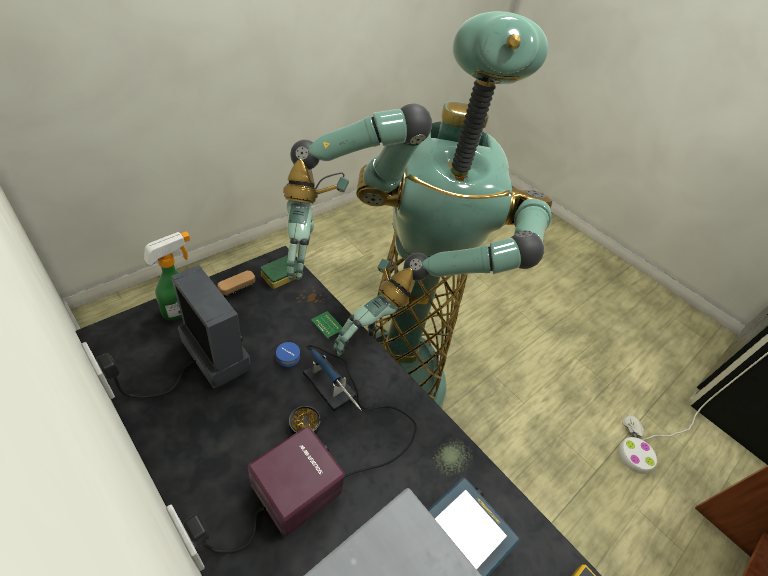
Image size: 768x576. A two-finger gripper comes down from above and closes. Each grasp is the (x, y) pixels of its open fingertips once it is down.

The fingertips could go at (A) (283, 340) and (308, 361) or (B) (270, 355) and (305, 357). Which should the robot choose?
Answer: B

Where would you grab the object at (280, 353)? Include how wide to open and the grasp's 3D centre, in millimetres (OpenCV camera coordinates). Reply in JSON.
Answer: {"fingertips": [[272, 357], [303, 355]], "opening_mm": 71, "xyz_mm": [-223, 159, 1090]}

